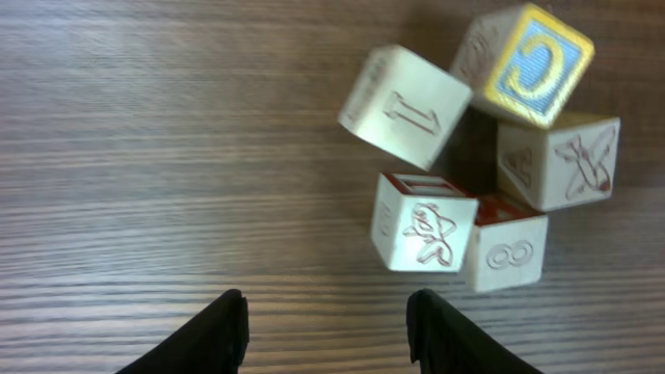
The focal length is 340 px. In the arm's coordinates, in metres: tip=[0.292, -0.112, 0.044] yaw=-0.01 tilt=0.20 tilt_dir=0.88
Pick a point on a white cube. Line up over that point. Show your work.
White cube: pixel (405, 107)
Spot straight below the gripper: (316, 226)
Offset right in the picture ≈ 0.026 m
Offset up in the picture ≈ 0.053 m
Picture right, in the arm's axes = (cos(yaw), sin(yaw)) = (cos(-0.01), sin(-0.01)) = (1.000, -0.010)
Picture up, in the arm's axes = (-sin(yaw), cos(yaw)) = (0.010, 1.000)
Move = offset right × picture right + offset up × picture up = 0.026 × (1.000, -0.010) + 0.053 × (0.010, 1.000) = (0.027, 0.053) m
Target = tip + move = (0.292, -0.112) + (0.027, 0.053) = (0.319, -0.059) m
Distance to move = √(0.027² + 0.053²) = 0.059 m
Lined up before moving (within 0.02 m)? 0.059 ≥ 0.02, so no
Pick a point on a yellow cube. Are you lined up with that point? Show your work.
Yellow cube: pixel (523, 58)
Spot straight below the gripper: (316, 226)
Offset right in the picture ≈ 0.063 m
Offset up in the picture ≈ 0.069 m
Picture right, in the arm's axes = (cos(yaw), sin(yaw)) = (cos(-0.01), sin(-0.01)) = (1.000, -0.010)
Picture up, in the arm's axes = (-sin(yaw), cos(yaw)) = (0.010, 1.000)
Move = offset right × picture right + offset up × picture up = 0.063 × (1.000, -0.010) + 0.069 × (0.010, 1.000) = (0.064, 0.068) m
Target = tip + move = (0.292, -0.112) + (0.064, 0.068) = (0.356, -0.044) m
Distance to move = √(0.064² + 0.068²) = 0.093 m
Lined up (within 0.02 m)? 0.093 ≥ 0.02, so no
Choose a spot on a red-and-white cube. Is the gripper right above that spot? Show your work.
Red-and-white cube: pixel (506, 243)
Spot straight below the gripper: (316, 226)
Offset right in the picture ≈ 0.070 m
Offset up in the picture ≈ 0.003 m
Picture right, in the arm's axes = (cos(yaw), sin(yaw)) = (cos(-0.01), sin(-0.01)) = (1.000, -0.010)
Picture up, in the arm's axes = (-sin(yaw), cos(yaw)) = (0.010, 1.000)
Move = offset right × picture right + offset up × picture up = 0.070 × (1.000, -0.010) + 0.003 × (0.010, 1.000) = (0.070, 0.002) m
Target = tip + move = (0.292, -0.112) + (0.070, 0.002) = (0.362, -0.110) m
Distance to move = √(0.070² + 0.002²) = 0.070 m
Lined up (within 0.02 m)? 0.070 ≥ 0.02, so no
